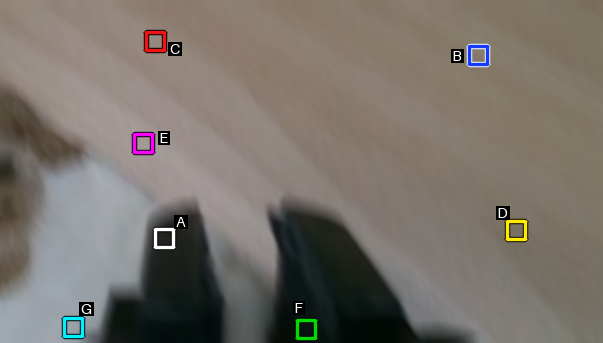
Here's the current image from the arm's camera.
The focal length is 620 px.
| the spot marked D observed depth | 12.8 cm. |
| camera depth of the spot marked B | 15.1 cm. |
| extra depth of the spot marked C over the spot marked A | 5.8 cm. |
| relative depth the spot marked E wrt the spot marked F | 5.0 cm. |
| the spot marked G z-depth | 9.9 cm. |
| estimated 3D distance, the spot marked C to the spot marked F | 9.0 cm. |
